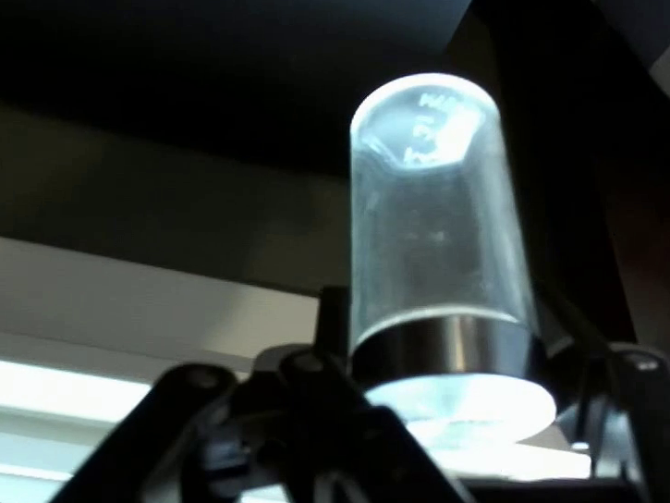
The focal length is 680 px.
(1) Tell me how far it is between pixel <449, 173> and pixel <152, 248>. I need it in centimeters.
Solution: The distance is about 28.1 cm.
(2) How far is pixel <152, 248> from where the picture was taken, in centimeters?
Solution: Pixel <152, 248> sits about 41.2 cm away.
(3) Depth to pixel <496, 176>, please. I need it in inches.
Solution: Its depth is about 6.8 in.
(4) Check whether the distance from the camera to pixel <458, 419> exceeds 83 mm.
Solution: yes
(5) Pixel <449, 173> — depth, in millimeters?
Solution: Depth: 168 mm.
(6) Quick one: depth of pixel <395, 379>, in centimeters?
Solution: Maybe 13.8 cm.
